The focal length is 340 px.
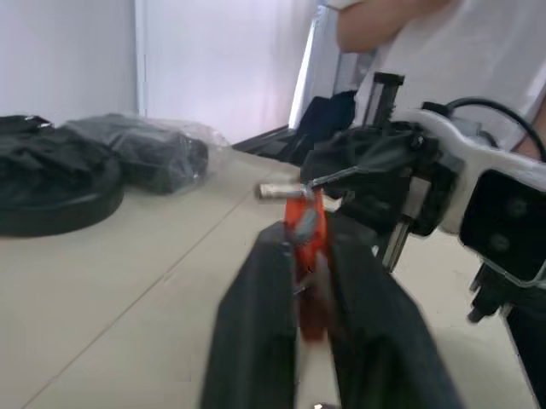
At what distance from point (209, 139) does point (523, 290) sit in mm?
537

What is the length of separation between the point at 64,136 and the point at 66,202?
13.2 centimetres

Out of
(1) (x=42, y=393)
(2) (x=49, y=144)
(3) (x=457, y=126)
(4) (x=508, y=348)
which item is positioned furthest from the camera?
(2) (x=49, y=144)

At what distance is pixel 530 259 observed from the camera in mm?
144

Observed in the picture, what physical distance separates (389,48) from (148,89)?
82.3 centimetres

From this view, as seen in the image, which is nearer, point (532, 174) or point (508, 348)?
point (532, 174)

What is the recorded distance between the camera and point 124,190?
1.704 ft

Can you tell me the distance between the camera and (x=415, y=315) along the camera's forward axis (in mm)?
64

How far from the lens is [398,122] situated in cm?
17.6

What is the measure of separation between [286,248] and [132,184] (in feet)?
1.742

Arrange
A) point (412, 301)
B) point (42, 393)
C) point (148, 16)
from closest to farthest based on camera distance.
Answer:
point (412, 301)
point (42, 393)
point (148, 16)

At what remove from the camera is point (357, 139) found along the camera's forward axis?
135 millimetres

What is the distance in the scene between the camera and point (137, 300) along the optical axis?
339 millimetres

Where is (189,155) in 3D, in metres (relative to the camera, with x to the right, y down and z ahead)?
(-0.132, -0.086, 0.560)

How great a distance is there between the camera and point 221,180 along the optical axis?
2.090 ft

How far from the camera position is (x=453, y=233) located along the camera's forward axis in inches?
6.80

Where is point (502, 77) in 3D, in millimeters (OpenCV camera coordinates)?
(430, -241, 620)

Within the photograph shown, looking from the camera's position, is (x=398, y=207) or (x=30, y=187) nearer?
(x=398, y=207)

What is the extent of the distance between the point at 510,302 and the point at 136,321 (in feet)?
0.957

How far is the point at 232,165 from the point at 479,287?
0.576 meters

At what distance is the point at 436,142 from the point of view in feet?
0.527

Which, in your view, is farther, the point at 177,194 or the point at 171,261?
the point at 177,194

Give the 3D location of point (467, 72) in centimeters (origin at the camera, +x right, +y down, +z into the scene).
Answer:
(37.3, -25.7, 63.3)
